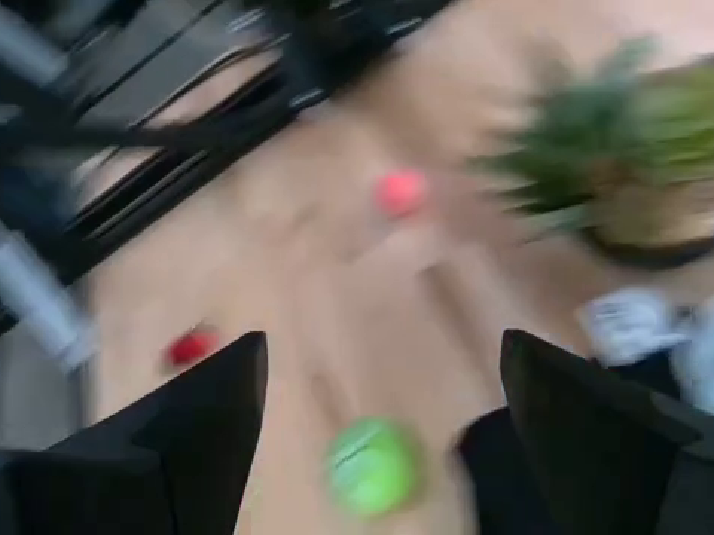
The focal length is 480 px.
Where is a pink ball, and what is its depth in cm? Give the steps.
Location: (402, 186)
Opposite edges: (401, 171), (401, 216)
Apparent span = 216 − 171 = 45 px
True span ≈ 3.3 cm
Depth = focal length × true span / apparent span = 480 × 3.3 / 45 = 35.2 cm
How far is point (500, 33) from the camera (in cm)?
39.9
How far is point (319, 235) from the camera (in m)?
0.40
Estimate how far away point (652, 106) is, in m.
0.23
